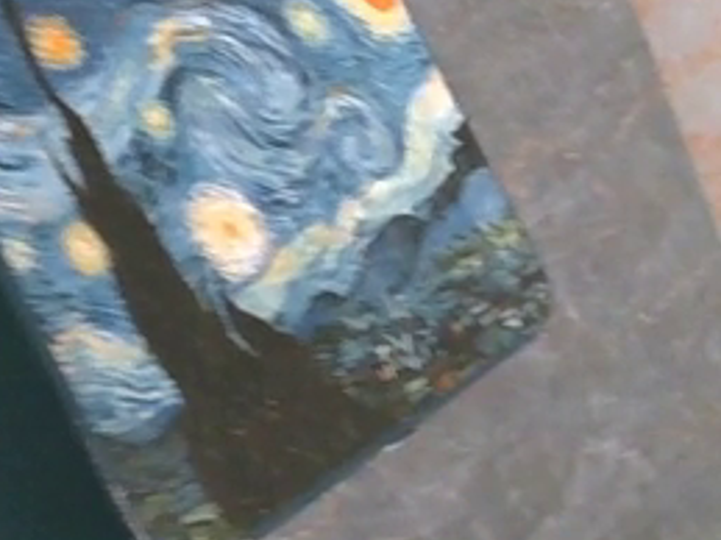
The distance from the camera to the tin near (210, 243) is 0.240 meters.
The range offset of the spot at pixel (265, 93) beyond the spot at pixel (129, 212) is 0.047 meters.
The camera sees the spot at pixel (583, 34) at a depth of 0.596 meters.
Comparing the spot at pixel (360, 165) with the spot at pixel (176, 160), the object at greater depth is the spot at pixel (360, 165).
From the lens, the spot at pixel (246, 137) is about 0.262 meters away.
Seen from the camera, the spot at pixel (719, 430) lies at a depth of 0.540 meters.
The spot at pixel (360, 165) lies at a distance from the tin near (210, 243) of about 0.063 meters.
